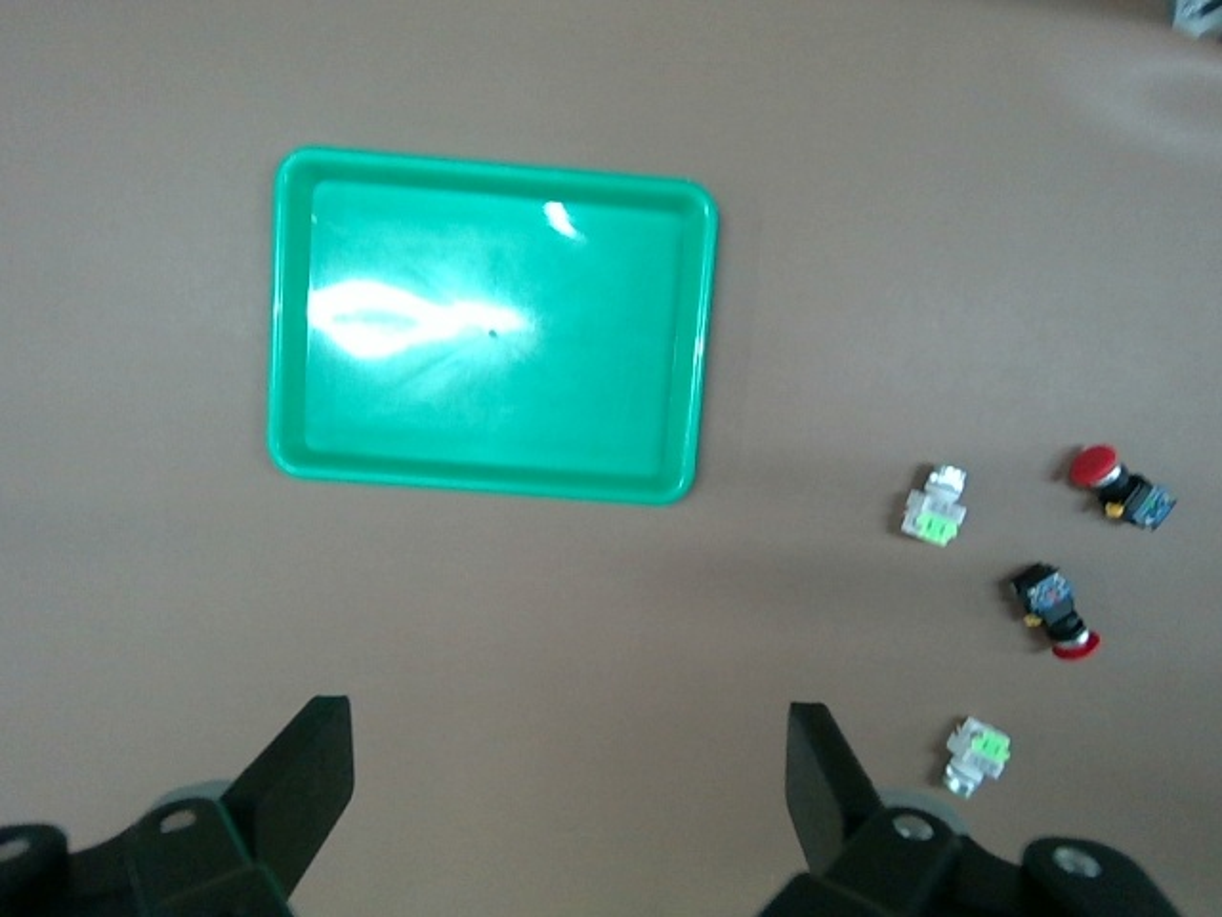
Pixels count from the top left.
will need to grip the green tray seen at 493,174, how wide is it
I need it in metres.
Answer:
My estimate is 0.338 m.
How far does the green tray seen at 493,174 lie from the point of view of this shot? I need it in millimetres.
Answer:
About 559 mm from the camera.
